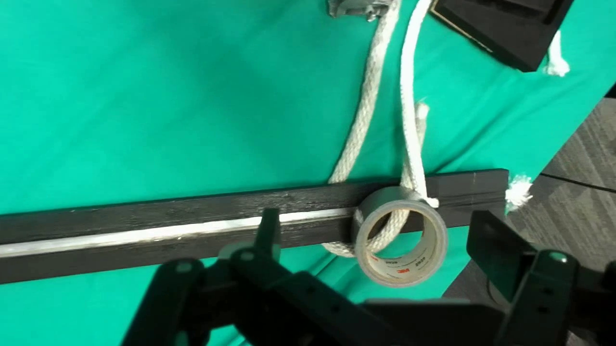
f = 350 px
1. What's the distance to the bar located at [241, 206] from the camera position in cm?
38.2
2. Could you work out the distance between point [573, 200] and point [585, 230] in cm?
18.7
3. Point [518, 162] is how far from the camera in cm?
47.5
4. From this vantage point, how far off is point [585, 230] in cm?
162.7
